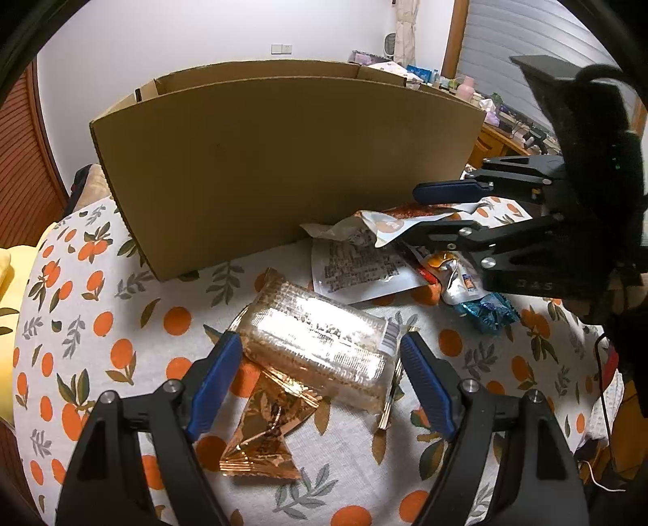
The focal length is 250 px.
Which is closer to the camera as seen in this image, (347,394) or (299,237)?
(347,394)

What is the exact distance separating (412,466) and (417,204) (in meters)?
0.19

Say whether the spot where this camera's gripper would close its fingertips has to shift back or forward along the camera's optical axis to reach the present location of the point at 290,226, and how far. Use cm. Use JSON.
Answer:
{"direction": "forward", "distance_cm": 4.7}

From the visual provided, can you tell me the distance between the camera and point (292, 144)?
0.12 m

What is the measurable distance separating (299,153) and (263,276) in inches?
3.33

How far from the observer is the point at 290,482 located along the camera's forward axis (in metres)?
0.09

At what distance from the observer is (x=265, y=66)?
9.60 inches

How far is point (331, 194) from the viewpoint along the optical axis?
0.558 feet

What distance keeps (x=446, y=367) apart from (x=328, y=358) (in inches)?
2.17

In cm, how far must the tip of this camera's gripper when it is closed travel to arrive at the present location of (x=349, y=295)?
4.0

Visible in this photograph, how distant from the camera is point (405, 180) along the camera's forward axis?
0.638 feet

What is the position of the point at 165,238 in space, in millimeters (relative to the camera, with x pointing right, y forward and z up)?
(-96, 130, 18)

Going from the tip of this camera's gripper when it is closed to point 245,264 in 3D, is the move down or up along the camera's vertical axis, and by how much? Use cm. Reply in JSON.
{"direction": "up", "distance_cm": 3.8}

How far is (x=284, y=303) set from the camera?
0.13 meters

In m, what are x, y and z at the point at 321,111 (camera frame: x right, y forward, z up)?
(-0.001, 0.115, 0.084)

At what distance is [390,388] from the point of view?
0.387 ft

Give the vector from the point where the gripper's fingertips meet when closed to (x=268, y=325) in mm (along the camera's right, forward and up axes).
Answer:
(-27, -9, 6)

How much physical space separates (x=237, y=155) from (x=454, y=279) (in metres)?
0.16

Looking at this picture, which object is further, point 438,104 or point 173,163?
point 438,104

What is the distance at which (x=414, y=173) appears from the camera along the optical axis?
191 millimetres

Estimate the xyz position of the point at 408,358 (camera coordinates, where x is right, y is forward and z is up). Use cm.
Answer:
(3.9, 10.4, -4.1)

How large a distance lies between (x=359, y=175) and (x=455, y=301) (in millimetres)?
112

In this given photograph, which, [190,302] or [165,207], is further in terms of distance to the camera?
[190,302]

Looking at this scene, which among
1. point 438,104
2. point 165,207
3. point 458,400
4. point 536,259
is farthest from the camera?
point 438,104

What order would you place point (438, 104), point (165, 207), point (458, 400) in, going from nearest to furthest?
1. point (458, 400)
2. point (165, 207)
3. point (438, 104)

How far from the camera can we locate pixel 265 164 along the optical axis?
0.418 ft

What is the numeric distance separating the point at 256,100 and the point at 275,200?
6.7 cm
